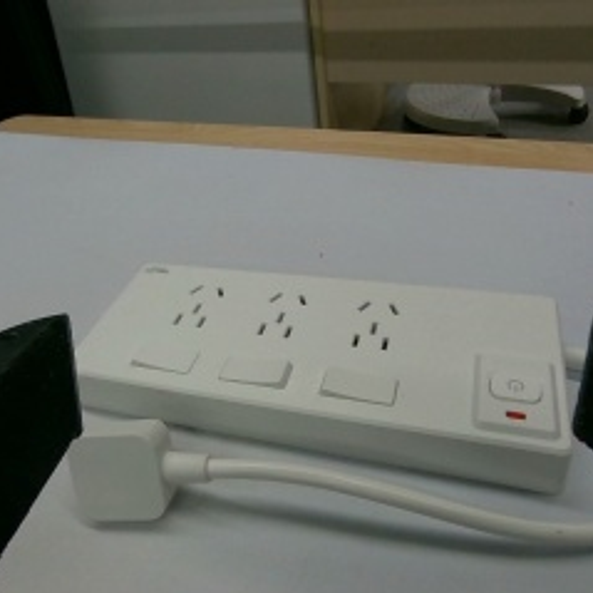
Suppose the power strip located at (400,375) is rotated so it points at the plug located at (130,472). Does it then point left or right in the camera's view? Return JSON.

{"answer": "left"}

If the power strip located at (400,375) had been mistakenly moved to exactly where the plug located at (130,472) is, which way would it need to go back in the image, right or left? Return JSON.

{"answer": "right"}

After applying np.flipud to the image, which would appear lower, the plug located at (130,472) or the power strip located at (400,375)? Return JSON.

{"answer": "the power strip"}

